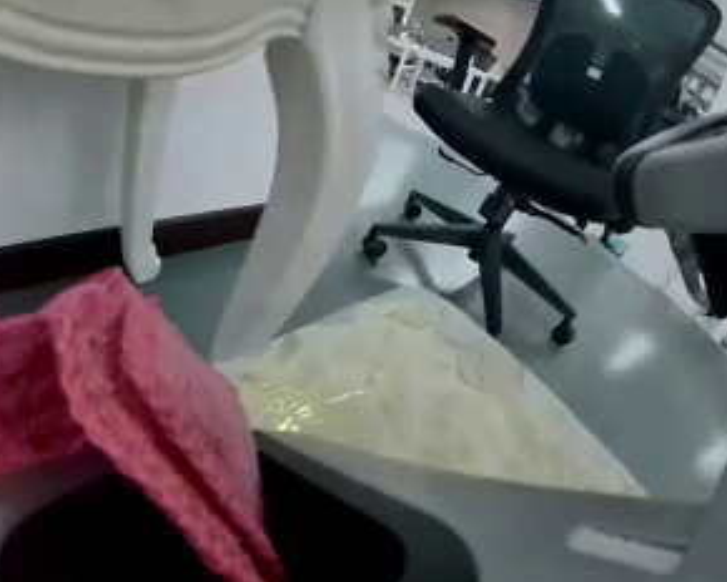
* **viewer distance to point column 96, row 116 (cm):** 45.1
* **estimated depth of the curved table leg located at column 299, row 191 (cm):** 28.7
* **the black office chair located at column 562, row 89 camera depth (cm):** 107.7
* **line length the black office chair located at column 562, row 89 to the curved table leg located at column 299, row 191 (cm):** 115.9
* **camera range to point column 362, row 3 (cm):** 20.6
